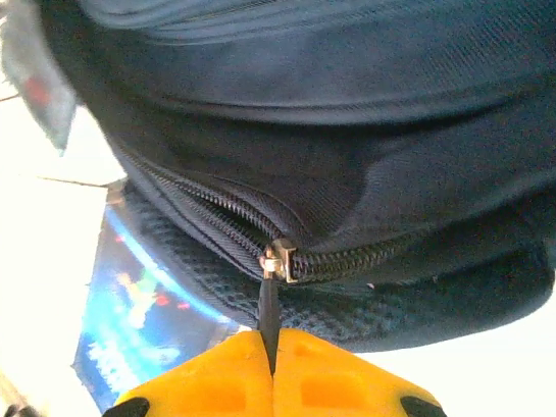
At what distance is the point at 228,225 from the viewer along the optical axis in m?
0.123

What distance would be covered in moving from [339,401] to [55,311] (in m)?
0.467

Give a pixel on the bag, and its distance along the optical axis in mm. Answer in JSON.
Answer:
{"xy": [346, 80], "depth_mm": 131}

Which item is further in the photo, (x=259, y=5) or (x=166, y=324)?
(x=166, y=324)

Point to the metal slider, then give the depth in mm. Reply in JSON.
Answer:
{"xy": [281, 260], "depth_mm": 106}

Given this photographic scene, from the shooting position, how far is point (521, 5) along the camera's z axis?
10.6 cm

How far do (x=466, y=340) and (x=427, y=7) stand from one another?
121 mm

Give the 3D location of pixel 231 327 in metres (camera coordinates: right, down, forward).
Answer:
(-0.028, 0.070, 0.236)

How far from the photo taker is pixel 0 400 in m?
0.614

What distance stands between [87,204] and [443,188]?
0.350m

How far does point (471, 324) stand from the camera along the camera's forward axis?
127 millimetres

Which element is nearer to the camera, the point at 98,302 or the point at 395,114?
the point at 395,114

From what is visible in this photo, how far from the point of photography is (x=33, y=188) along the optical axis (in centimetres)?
47.9

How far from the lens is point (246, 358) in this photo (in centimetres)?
7.7

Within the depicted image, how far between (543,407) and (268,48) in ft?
0.525

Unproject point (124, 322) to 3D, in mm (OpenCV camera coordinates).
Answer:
(-120, 89, 310)

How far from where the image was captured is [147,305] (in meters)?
0.289

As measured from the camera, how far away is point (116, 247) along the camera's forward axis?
0.986 ft

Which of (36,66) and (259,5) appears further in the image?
(36,66)
